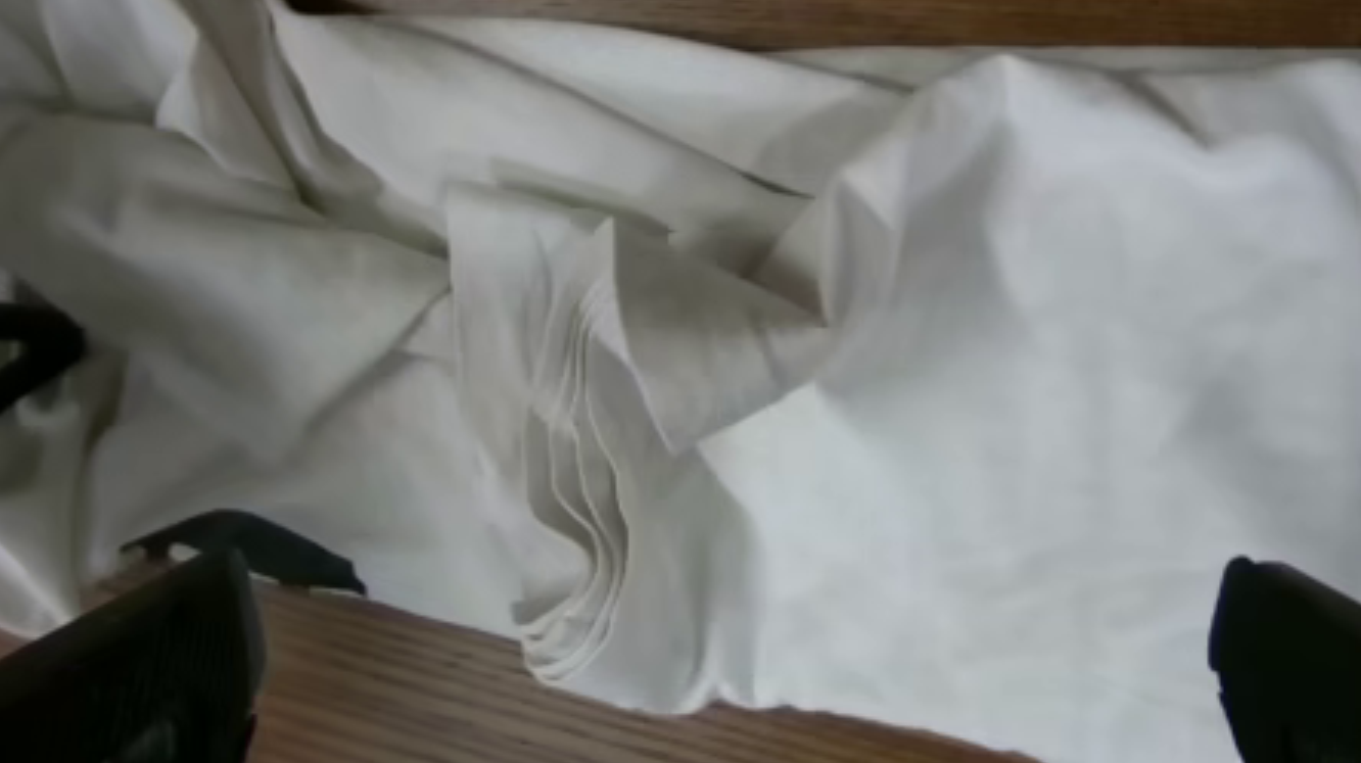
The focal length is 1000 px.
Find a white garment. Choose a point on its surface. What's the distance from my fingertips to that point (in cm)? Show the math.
Where the fingertips would meet: pixel (755, 603), depth ≈ 9.5 cm
White garment: pixel (960, 335), depth ≈ 21.4 cm
Forward = object depth − fingertip depth = 21.4 − 9.5 = 11.9 cm
Right of the fingertips ≈ 4.4 cm
Down from the fingertips ≈ -1.4 cm
Total distance = √(forward² + right² + down²) = √(11.9² + 4.4² + (-1.4)²) = 12.8 cm
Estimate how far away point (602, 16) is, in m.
0.251
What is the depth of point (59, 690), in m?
0.067
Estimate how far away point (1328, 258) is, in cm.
18.8
